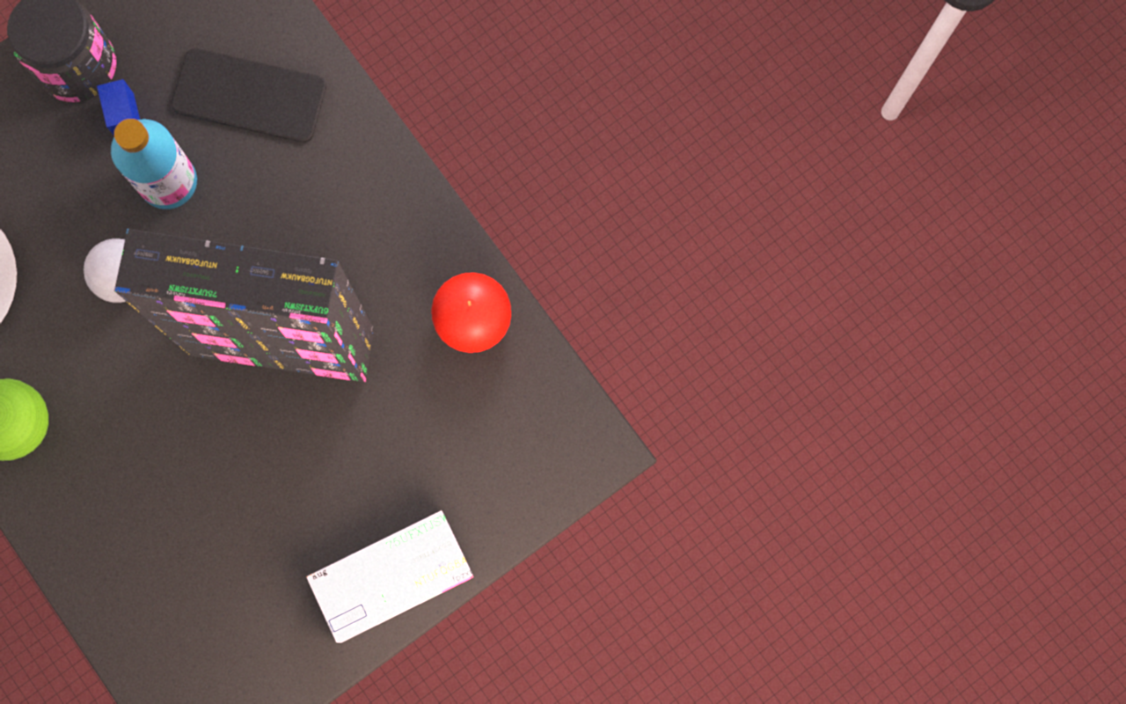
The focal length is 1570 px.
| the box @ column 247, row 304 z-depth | 1.33 metres. |
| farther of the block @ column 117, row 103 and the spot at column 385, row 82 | The spot at column 385, row 82. |
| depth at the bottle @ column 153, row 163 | 1.53 metres. |
